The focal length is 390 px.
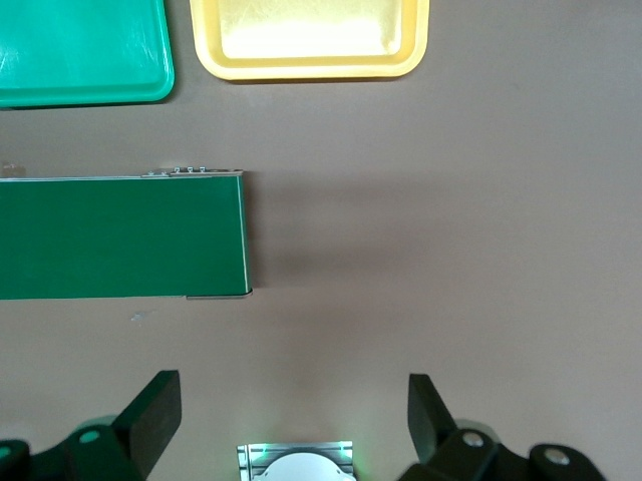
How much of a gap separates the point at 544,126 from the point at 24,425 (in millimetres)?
915

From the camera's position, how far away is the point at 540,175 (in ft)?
1.723

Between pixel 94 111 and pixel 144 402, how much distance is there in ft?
1.572

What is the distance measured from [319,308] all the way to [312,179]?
0.192 metres

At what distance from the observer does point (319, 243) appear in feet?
1.798

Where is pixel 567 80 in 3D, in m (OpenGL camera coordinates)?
(0.308, 0.205, -0.487)

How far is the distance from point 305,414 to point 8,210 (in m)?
0.507

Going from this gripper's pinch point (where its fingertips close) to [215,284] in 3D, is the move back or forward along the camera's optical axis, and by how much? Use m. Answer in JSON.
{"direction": "forward", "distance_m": 0.323}

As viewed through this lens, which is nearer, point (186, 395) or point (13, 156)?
point (13, 156)

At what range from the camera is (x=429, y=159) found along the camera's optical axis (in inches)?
20.26

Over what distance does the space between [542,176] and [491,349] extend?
0.903ft

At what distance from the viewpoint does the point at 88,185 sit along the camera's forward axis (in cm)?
44.3

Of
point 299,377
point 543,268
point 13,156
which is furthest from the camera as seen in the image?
point 299,377

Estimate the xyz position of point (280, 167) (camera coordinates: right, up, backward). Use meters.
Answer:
(-0.057, 0.098, -0.513)

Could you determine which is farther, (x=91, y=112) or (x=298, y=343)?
(x=298, y=343)

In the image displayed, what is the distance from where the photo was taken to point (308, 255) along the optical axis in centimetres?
55.3

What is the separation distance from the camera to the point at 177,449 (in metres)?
0.663

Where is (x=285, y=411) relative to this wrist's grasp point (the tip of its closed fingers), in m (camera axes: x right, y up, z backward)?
(-0.053, -0.221, -0.477)

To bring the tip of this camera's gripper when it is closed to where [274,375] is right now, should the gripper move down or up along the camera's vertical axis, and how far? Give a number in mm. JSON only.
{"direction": "down", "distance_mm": 153}

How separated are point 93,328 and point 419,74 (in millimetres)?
586

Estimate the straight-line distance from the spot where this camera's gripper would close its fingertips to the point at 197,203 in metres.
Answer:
0.339

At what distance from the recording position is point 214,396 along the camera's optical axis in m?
0.628

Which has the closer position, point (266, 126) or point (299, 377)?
point (266, 126)

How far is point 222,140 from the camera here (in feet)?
1.641

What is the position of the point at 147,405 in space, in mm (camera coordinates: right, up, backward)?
(-56, -52, -122)

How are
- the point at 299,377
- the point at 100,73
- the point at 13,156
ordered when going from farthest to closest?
the point at 299,377 → the point at 13,156 → the point at 100,73

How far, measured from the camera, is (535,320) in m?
0.598
